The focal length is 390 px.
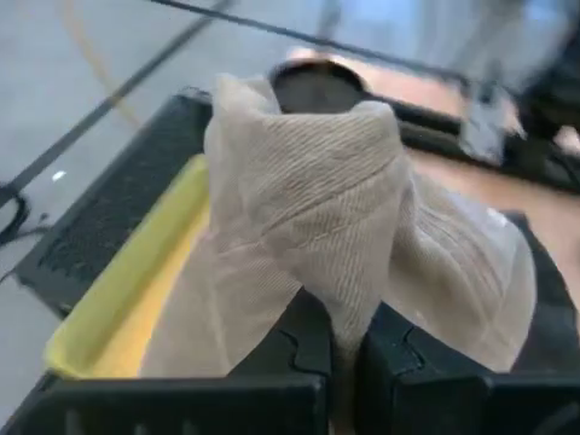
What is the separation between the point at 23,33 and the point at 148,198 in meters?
2.471

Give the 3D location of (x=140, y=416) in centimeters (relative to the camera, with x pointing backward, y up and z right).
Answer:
(-3.6, -1.9, -1.4)

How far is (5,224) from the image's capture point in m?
1.389

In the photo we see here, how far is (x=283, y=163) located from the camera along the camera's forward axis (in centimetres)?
8.6

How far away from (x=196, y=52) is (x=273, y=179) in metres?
2.347

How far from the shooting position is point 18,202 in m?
1.313

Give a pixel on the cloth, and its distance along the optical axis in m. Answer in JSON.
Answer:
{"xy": [311, 230], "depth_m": 0.084}

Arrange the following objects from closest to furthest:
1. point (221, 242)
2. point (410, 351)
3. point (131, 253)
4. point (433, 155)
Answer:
point (410, 351), point (221, 242), point (131, 253), point (433, 155)

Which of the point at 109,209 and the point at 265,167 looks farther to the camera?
the point at 109,209

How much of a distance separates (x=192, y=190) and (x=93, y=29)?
238.4 centimetres

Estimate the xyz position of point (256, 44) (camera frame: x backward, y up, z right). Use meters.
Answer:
(-2.266, 1.001, -0.192)

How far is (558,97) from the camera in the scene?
1.430 feet

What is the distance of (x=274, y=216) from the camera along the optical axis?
87 millimetres

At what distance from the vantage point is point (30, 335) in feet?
3.820

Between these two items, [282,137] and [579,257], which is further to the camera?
[579,257]

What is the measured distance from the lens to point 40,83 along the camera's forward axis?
1.945m

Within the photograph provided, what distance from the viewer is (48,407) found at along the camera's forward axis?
0.118ft
